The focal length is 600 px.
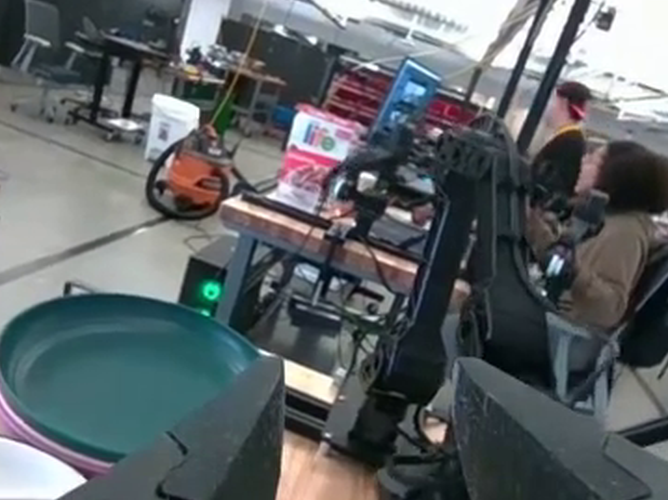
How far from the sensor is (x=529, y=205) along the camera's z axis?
631 millimetres

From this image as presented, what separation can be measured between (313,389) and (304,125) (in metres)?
1.54

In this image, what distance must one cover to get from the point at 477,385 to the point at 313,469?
667 millimetres

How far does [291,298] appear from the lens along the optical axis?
3.05 meters

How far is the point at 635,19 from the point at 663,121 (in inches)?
33.87

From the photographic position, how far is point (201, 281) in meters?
2.46

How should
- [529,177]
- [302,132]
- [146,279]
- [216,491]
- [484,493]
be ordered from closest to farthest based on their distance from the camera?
[216,491] < [484,493] < [529,177] < [302,132] < [146,279]

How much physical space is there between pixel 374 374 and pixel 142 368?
0.33 m

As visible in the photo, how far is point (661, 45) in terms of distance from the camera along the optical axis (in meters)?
4.96

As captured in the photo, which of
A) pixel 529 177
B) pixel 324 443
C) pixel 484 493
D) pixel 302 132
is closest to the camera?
pixel 484 493

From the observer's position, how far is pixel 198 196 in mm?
4918

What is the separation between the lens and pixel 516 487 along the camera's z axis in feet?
0.26

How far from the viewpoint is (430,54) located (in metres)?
5.44

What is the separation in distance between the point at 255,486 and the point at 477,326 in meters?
0.49

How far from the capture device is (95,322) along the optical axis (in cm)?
47.9

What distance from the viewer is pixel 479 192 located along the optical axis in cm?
63.2

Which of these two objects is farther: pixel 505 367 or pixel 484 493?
pixel 505 367

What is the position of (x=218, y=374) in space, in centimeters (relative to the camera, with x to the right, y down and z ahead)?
(-9.4, 10.2, 48.6)

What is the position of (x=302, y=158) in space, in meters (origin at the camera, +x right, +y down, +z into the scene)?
(-0.119, -0.337, 2.263)

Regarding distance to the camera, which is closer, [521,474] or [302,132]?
[521,474]

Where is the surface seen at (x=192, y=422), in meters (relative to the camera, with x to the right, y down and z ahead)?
(-0.018, 0.022, 0.076)

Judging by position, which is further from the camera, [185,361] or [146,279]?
[146,279]
